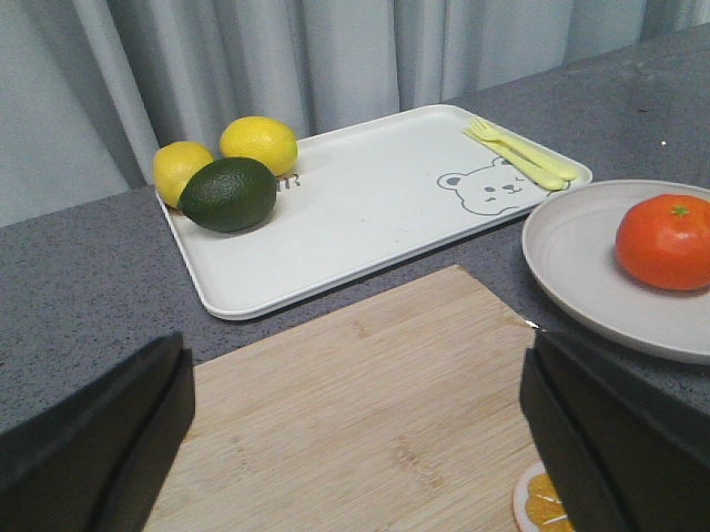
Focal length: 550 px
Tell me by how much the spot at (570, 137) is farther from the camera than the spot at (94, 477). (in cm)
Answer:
54.9 cm
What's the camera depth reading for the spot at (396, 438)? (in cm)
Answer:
29.6 cm
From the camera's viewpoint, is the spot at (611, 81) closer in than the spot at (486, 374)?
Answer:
no
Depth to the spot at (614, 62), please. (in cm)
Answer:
82.9 cm
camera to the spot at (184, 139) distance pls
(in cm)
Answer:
62.5 cm
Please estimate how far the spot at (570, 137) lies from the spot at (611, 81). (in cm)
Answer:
20.1 cm
